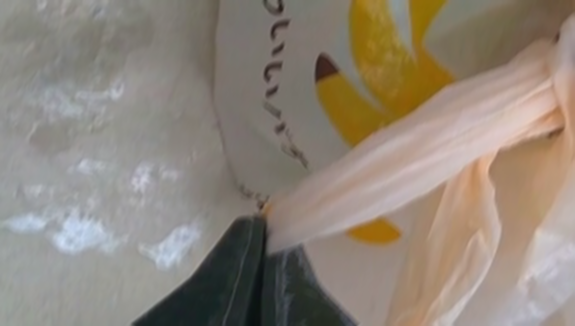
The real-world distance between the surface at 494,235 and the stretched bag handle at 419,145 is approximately 2.6 centimeters.
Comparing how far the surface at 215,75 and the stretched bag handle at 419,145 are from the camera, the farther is the surface at 215,75.
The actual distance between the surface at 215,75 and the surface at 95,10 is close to 4.6 centimeters.
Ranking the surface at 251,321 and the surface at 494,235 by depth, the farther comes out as the surface at 494,235.
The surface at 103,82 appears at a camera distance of 23.3 centimeters.
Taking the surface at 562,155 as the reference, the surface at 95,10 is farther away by 7.5 centimeters.
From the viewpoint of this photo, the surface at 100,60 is 23.1 centimeters away.
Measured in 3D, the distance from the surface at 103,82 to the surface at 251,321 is 15.5 centimeters.
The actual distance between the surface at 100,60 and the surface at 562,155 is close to 14.7 centimeters.
